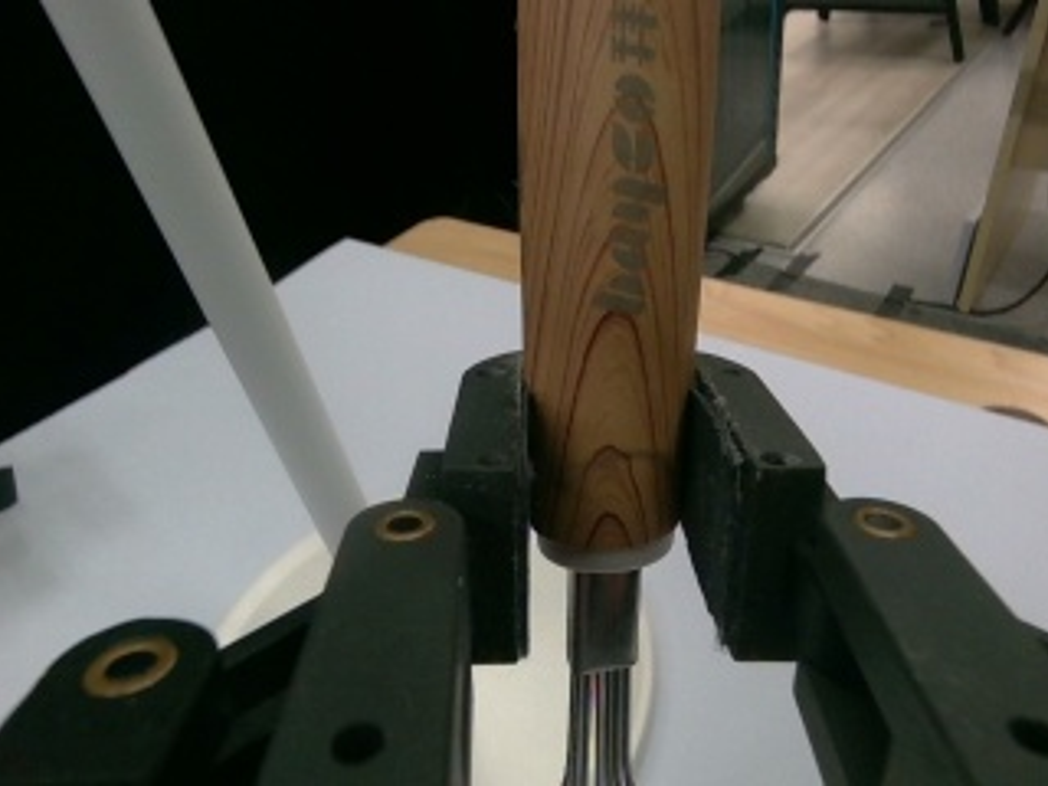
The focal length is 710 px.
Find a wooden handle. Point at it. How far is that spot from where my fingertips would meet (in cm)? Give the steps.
Where the fingertips would meet: pixel (618, 433), depth: about 11.2 cm
Wooden handle: pixel (617, 57), depth: about 7.9 cm
Ahead = object depth - fingertip depth = 7.9 - 11.2 = -3.3 cm
Right of the fingertips: about -0.3 cm
Down from the fingertips: about -4.4 cm
Total distance = sqrt(ahead^2 + right^2 + down^2) = sqrt((-3.3)^2 + (-0.3)^2 + (-4.4)^2) = 5.5 cm
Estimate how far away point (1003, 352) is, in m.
0.453
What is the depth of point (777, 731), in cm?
27.5
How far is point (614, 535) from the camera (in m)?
0.094
